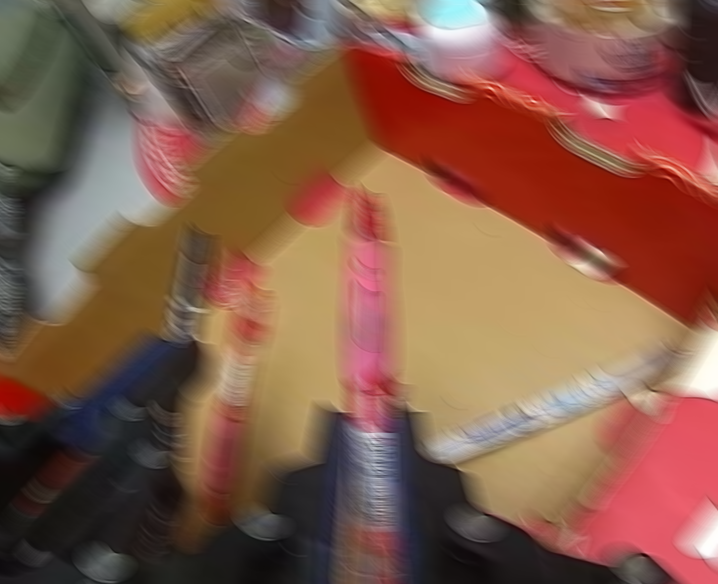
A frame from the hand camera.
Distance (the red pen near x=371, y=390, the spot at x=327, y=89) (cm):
22.6
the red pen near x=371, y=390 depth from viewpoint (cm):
11.9
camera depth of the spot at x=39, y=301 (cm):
110.9
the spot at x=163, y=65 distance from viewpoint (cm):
43.3
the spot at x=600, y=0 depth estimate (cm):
26.2
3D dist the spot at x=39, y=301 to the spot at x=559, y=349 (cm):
125.4
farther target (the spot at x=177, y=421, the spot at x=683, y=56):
spot at x=683, y=56
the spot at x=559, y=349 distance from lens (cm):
23.3
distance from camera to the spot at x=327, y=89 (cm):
29.1
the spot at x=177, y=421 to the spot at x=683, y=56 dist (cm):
34.1
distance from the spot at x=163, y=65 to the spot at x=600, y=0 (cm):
38.2
